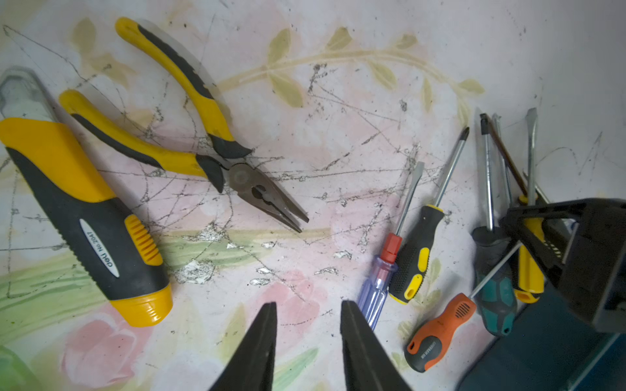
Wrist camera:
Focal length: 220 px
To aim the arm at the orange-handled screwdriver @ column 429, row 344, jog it 0.114 m right and 0.128 m down.
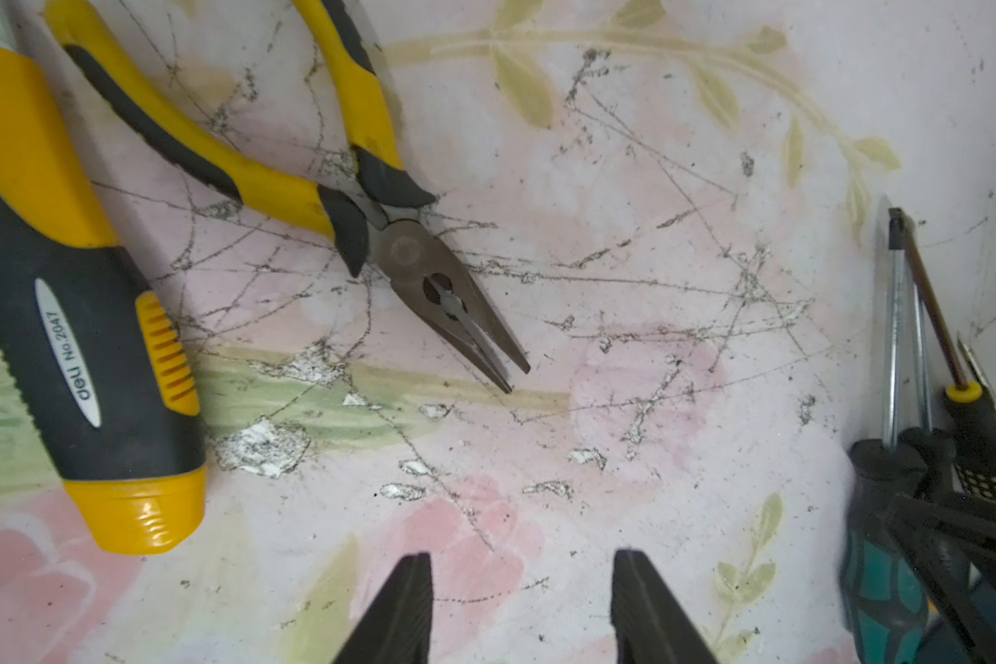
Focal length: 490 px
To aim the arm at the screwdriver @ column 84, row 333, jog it 0.114 m left and 0.024 m up.
